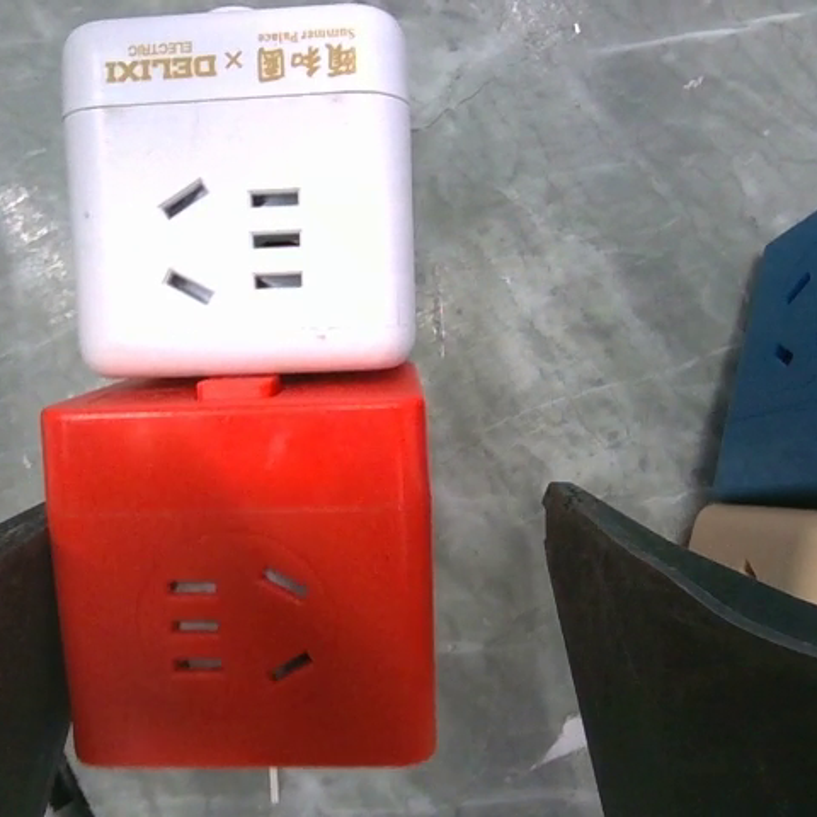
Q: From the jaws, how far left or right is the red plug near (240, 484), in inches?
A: Left 0.4 inches
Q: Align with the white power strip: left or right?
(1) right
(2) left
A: 2
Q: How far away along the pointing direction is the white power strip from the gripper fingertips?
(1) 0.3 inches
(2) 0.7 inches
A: 2
